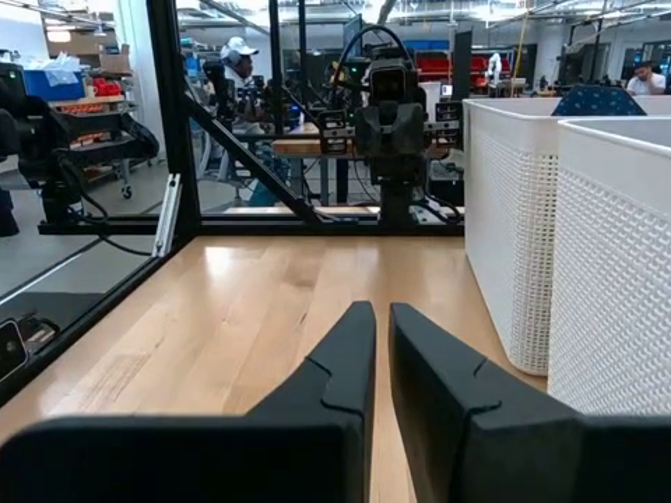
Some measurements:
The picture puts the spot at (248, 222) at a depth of 76 cm.
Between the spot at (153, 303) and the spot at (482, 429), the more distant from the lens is the spot at (153, 303).
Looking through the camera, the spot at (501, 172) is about 39 cm away.
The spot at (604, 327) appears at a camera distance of 26 cm.
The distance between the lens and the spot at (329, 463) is 3 cm.
